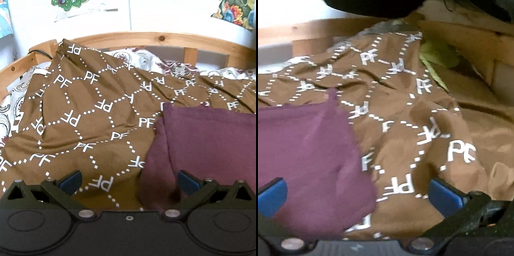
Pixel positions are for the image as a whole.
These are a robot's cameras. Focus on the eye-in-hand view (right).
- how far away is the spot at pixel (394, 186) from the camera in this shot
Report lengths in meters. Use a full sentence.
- The range from the camera to the spot at pixel (394, 186) is 0.241m.
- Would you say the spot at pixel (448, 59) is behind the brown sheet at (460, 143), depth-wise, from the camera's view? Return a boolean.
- True
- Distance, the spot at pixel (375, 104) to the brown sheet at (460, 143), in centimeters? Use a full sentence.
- Measured in 3D, the distance from the spot at pixel (375, 104) to the brown sheet at (460, 143) is 17.9cm.
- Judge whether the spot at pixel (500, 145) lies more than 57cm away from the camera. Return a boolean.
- False
